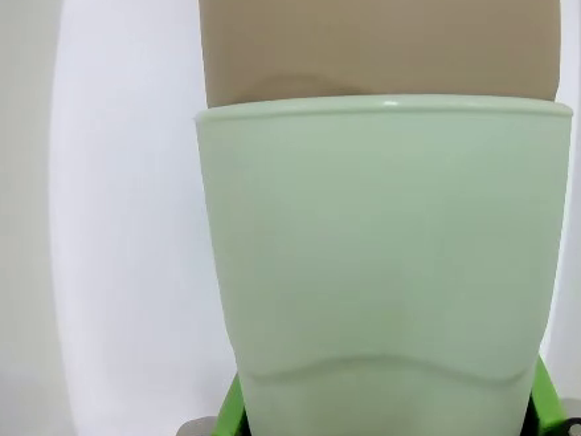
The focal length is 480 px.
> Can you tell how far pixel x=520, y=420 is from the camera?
9.0 cm
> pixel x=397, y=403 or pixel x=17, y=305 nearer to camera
pixel x=397, y=403
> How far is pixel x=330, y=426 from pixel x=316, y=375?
1.2 cm
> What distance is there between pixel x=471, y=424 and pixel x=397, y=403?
1.8 cm
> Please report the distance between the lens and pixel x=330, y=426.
8.1 cm
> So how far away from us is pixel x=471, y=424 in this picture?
8.0 cm
